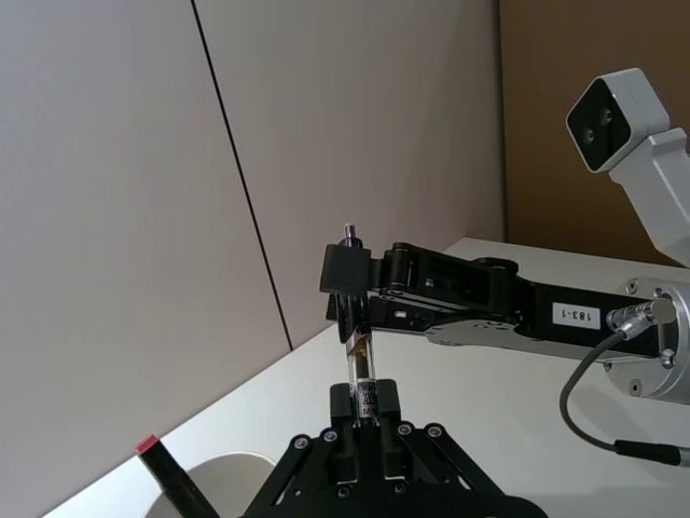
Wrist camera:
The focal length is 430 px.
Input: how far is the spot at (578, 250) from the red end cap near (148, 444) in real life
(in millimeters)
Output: 777
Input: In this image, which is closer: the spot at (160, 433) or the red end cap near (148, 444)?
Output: red end cap near (148, 444)
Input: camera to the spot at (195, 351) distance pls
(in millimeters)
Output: 482
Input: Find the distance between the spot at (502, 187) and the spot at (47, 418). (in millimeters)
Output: 815
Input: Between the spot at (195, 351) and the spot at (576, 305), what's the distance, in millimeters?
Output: 413
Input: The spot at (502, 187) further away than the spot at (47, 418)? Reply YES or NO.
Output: YES
